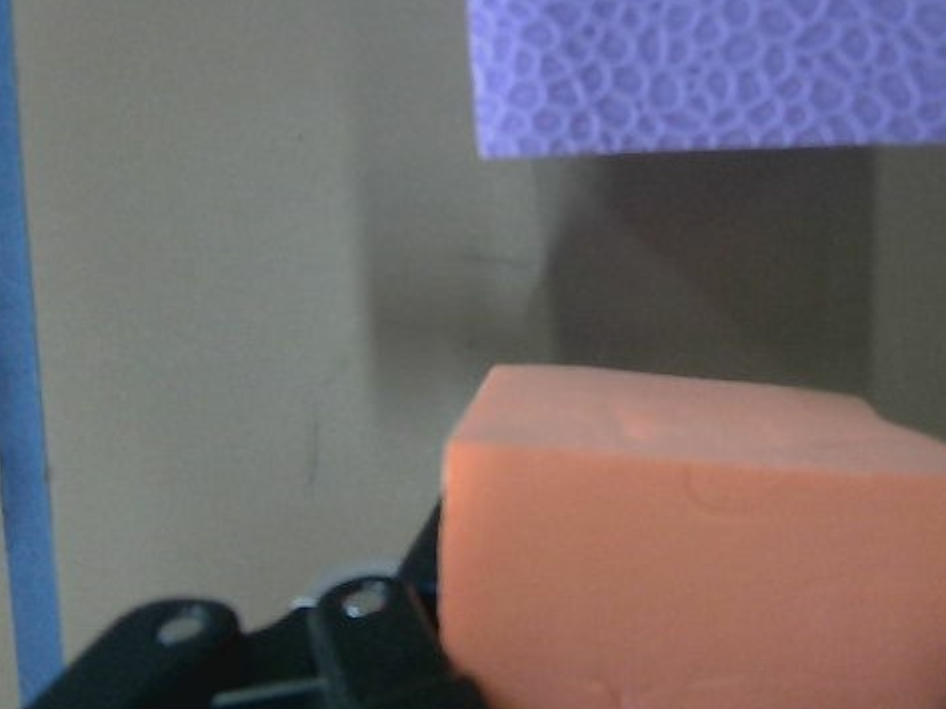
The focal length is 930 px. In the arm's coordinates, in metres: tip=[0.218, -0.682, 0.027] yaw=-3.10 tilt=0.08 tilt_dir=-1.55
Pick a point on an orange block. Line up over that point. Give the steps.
Orange block: at (696, 566)
Where the gripper would land: (674, 500)
Offset right in the image ≈ 0.000 m
Offset up in the image ≈ 0.015 m (measured in the arm's xy plane; from this camera angle, the point appears below the landing spot)
Image right, in the arm's axes = (cos(yaw), sin(yaw)) = (cos(-3.10), sin(-3.10)) = (-0.999, -0.042)
Image up, in the arm's axes = (-sin(yaw), cos(yaw)) = (0.042, -0.999)
Move = offset right × image right + offset up × image up = 0.000 × (-0.999, -0.042) + 0.015 × (0.042, -0.999) = (0.001, -0.015) m
New position = tip + move = (0.218, -0.682) + (0.001, -0.015) = (0.219, -0.697) m
Distance to move = √(0.001² + (-0.015)²) = 0.015 m
Lined up before the move (within 0.02 m)? 0.015 < 0.02, so yes
